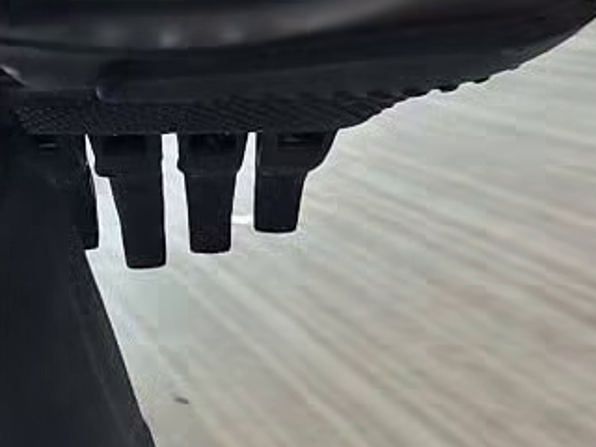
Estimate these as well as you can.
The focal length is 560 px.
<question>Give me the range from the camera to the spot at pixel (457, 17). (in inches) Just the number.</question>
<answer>2.7</answer>
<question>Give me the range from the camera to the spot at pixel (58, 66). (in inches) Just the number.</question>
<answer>2.4</answer>
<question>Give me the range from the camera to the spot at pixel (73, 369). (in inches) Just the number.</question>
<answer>3.3</answer>
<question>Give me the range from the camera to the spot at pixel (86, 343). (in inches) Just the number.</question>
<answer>3.4</answer>
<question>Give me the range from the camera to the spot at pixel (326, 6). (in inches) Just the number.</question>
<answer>2.4</answer>
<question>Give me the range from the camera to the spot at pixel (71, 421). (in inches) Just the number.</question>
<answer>3.3</answer>
